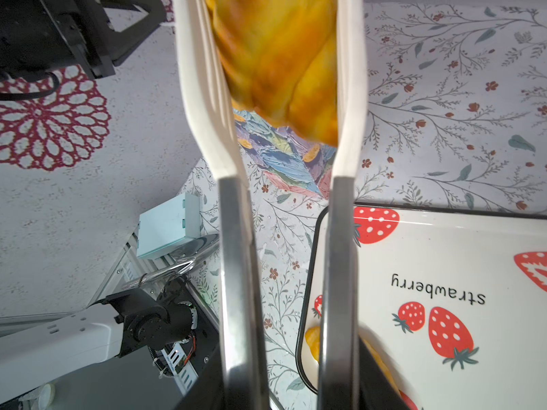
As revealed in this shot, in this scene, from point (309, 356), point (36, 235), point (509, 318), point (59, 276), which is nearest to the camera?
point (509, 318)

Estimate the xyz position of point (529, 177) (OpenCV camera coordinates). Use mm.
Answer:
(340, -35, 274)

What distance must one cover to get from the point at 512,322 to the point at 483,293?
3.7 cm

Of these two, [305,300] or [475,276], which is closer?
[475,276]

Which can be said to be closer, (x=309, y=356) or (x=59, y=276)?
(x=309, y=356)

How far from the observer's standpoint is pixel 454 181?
0.32 metres

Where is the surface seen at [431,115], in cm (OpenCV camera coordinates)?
(26.4, -13.9, 35.6)

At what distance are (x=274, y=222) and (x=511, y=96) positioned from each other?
1.382 feet

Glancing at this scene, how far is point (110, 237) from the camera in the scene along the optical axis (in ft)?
2.09

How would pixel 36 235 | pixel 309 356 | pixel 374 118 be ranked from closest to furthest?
pixel 309 356, pixel 374 118, pixel 36 235

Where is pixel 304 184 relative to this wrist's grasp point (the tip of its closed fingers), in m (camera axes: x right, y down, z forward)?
(0.044, -0.079, 0.268)

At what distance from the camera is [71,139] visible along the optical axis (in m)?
0.49

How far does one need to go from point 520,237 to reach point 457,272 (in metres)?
0.08

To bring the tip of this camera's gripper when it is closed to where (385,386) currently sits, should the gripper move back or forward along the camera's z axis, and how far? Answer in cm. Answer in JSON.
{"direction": "back", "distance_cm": 4.1}

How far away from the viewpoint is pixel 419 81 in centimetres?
38.1

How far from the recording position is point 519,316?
0.25 metres

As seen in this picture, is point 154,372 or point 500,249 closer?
point 500,249

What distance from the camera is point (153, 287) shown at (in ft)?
1.85

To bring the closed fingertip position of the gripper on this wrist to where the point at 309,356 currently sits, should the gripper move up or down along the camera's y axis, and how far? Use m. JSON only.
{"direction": "down", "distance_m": 0.162}

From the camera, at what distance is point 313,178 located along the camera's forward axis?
1.069 feet

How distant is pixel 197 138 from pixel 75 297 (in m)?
0.80

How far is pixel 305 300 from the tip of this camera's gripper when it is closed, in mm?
288

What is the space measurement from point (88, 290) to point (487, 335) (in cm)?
85.2

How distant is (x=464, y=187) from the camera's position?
30.8 cm

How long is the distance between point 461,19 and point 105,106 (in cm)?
70.2

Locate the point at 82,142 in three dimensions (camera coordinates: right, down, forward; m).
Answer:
(-0.392, -0.123, 0.506)

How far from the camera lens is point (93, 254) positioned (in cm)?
62.6
